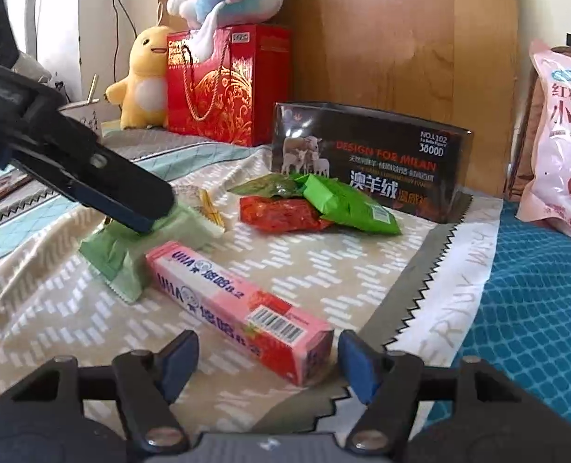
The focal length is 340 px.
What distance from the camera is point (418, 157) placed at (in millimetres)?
290

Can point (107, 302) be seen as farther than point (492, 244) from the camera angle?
No

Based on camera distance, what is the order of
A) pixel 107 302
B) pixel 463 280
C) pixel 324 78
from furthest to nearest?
pixel 324 78
pixel 463 280
pixel 107 302

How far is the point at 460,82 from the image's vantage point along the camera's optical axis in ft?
1.32

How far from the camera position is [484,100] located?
0.39m

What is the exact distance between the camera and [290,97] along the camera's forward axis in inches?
22.07

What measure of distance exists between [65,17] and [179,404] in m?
1.01

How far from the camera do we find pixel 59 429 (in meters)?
0.05

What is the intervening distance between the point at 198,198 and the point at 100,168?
0.16 m

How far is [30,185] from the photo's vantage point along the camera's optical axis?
14.50 inches

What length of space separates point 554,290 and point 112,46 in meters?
1.00

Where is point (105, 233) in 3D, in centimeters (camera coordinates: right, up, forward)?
(-11.7, 0.0, 20.6)

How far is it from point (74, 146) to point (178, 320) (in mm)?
106

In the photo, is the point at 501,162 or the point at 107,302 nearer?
the point at 107,302

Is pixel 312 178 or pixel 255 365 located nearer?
pixel 255 365

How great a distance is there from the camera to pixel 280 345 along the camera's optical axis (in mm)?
139

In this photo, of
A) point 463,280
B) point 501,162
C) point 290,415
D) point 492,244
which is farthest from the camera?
point 501,162

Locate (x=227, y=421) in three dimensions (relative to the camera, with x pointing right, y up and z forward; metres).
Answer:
(-0.022, -0.076, 0.123)

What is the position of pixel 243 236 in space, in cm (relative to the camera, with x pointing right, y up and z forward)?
(-3.1, -0.4, 25.6)

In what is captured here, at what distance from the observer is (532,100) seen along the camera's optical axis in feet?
1.15

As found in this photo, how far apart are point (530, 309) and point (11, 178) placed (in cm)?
60.7

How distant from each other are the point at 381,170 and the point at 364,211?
3.20 inches

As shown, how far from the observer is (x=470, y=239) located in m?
0.26
